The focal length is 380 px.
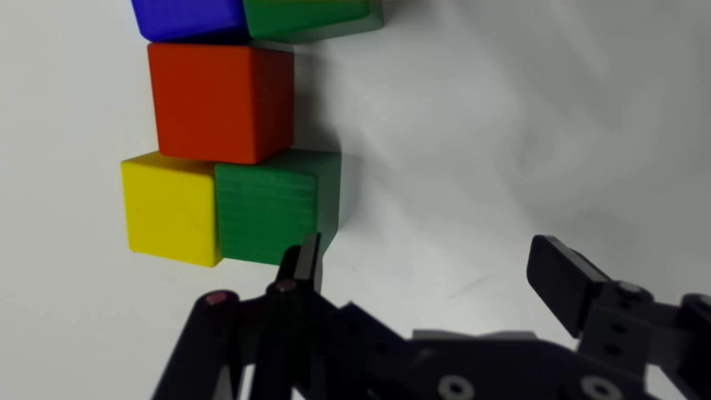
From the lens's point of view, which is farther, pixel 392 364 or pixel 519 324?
pixel 519 324

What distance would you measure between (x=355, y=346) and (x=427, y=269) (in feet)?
0.497

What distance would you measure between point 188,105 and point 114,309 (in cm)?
20.8

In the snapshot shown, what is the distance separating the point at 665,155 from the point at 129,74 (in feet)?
0.956

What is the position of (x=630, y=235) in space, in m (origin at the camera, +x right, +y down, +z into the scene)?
(0.147, 0.019, 0.199)

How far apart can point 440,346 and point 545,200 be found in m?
0.148

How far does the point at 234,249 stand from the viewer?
19.1cm

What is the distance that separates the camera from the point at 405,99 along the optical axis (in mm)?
199

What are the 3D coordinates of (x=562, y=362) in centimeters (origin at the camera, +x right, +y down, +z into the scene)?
(4.4, 3.4, 7.8)

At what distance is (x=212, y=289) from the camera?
0.267 metres

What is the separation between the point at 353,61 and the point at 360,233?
9.8 centimetres

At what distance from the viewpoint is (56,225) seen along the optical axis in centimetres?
27.6

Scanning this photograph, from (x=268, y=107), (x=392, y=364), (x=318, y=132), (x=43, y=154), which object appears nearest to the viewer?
(x=392, y=364)

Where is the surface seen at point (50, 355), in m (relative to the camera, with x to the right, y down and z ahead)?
(-0.256, 0.133, 0.326)

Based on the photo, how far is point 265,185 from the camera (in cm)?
17.5

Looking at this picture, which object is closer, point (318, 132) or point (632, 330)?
point (632, 330)

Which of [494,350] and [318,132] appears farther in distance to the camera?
[318,132]

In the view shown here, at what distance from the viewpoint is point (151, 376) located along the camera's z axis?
310 mm

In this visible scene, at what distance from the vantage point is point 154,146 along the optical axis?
239 millimetres

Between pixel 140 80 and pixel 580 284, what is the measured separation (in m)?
0.245

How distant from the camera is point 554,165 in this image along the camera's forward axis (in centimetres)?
19.5

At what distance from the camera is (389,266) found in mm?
233

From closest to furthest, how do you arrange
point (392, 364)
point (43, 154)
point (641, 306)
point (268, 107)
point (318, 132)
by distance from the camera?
point (392, 364)
point (641, 306)
point (268, 107)
point (318, 132)
point (43, 154)
